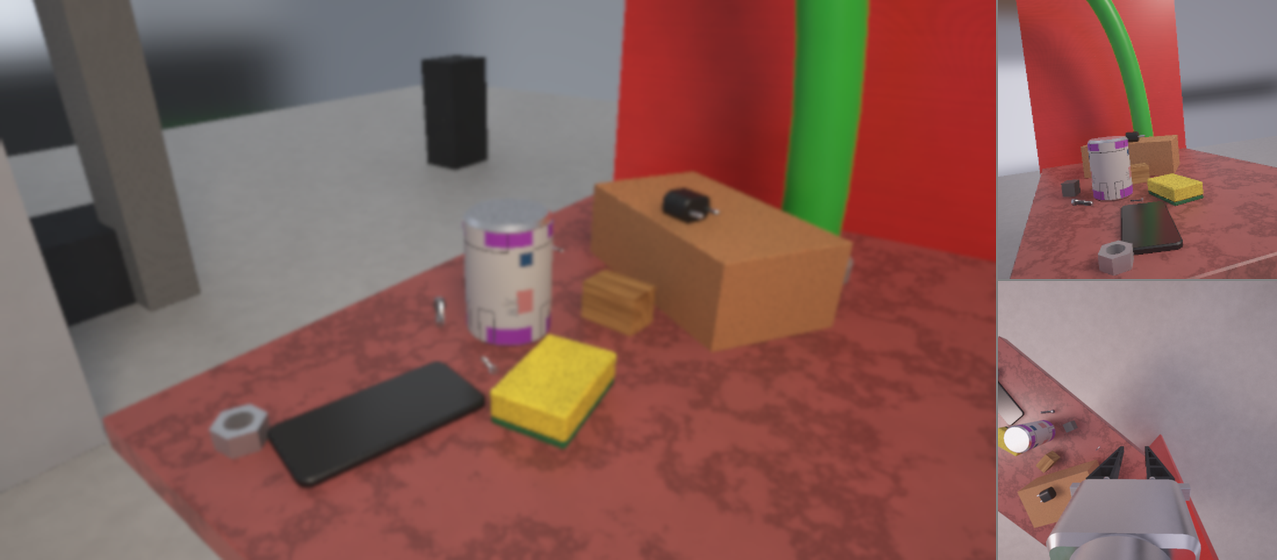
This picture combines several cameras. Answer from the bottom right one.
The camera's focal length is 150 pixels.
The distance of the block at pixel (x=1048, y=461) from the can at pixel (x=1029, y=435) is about 124 mm.
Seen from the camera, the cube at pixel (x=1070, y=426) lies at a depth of 451 mm.
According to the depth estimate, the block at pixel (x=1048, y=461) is 462 mm from the camera.
